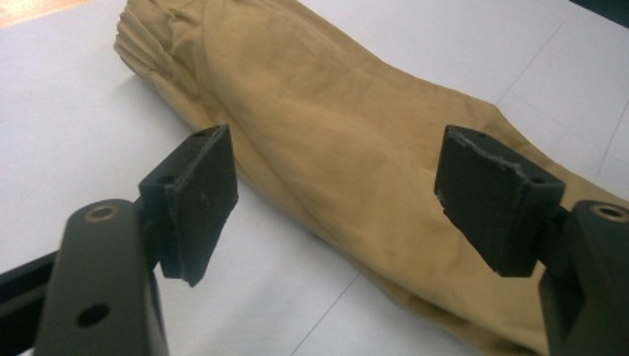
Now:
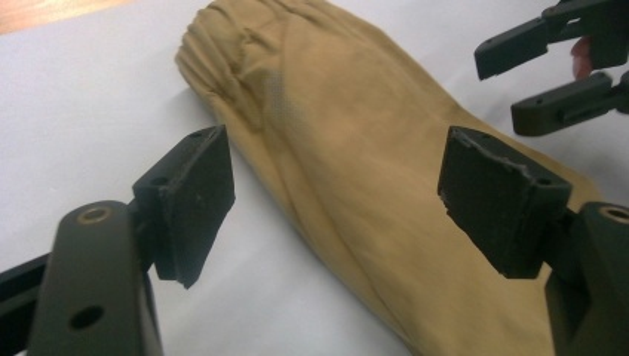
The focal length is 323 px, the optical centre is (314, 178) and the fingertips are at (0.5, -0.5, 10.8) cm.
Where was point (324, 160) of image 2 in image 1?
[247, 105]
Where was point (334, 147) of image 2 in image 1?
[255, 94]
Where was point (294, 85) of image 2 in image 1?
[215, 48]
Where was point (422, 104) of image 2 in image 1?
[342, 60]
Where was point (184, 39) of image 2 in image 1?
[119, 27]
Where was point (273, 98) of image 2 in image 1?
[200, 63]
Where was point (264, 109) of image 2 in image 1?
[197, 76]
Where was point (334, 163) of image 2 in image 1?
[256, 107]
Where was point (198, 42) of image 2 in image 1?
[131, 27]
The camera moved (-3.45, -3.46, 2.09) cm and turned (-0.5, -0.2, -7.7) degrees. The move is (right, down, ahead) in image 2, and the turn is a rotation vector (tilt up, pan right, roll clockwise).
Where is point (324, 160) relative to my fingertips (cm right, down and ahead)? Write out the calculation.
Same point in image 1: (247, 105)
Lens distortion: small
Without the rotation = (247, 105) rotated by (0.5, 0.2, 7.7) degrees = (259, 94)
Shift in y = 94 - 160 = -66 px
Pixels from centre = 94 - 178 = -84 px
Depth = (focal length × move down - pixels from centre × move ahead) / shift = (323 × (-3.46) - (-84) × 2.09) / (-66) = (-1117.58 - (-175.56)) / (-66) = -942.02 / (-66) = 14.3 cm
Right of the camera = (x - centre x) × depth / focal length = (324 - 314) × 14.3 / 323 = 0.4 cm
Down from the camera = (y - centre y) × depth / focal length = (160 - 178) × 14.3 / 323 = -0.8 cm
From the fingertips = (right, down, depth) - fingertips = (0.4, -0.8, 14.3) - (0.5, -0.5, 10.8) = (-0.1, -0.3, 3.5) cm
Between the fingers? no
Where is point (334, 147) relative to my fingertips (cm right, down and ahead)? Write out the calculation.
Same point in image 1: (255, 94)
Lens distortion: small
Without the rotation = (255, 94) rotated by (0.5, 0.2, 7.7) degrees = (268, 84)
Shift in x = 268 - 334 = -66 px
Pixels from centre = 268 - 314 = -46 px
Depth = (focal length × move right - pixels from centre × move ahead) / shift = (323 × (-3.45) - (-46) × 2.09) / (-66) = (-1114.35 - (-96.14)) / (-66) = -1018.21 / (-66) = 15.4 cm
Right of the camera = (x - centre x) × depth / focal length = (334 - 314) × 15.4 / 323 = 1.0 cm
Down from the camera = (y - centre y) × depth / focal length = (147 - 178) × 15.4 / 323 = -1.5 cm
From the fingertips = (right, down, depth) - fingertips = (1.0, -1.5, 15.4) - (0.5, -0.5, 10.8) = (0.5, -1.0, 4.6) cm
Between the fingers? no
